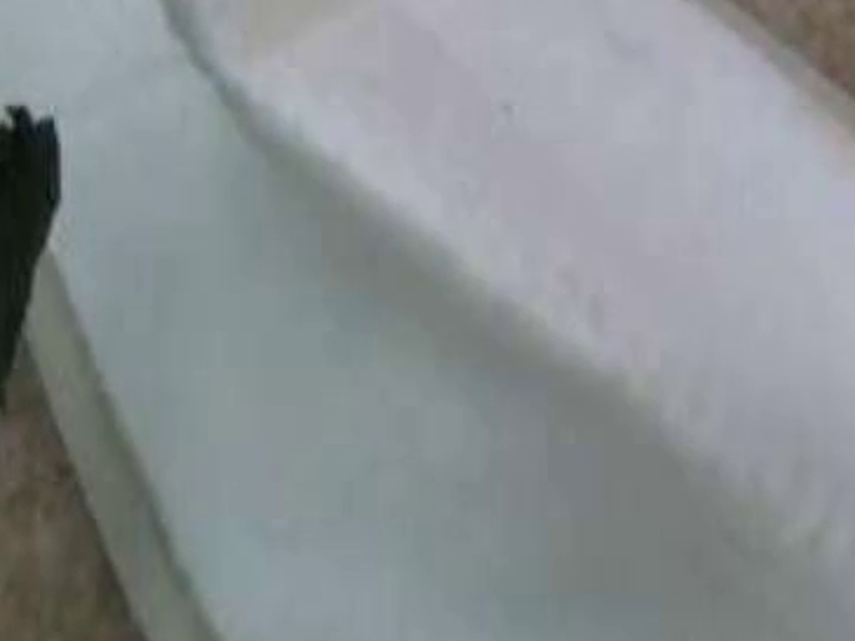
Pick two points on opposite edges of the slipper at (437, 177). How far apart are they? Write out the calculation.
Physical size ≈ 10.9 cm
Edges: (46, 381), (742, 20)
Size in the image = √((742 - 46)² + (381 - 20)²) = 784 px
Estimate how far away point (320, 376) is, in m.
0.144
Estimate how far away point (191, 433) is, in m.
0.147
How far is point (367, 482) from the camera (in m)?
0.141
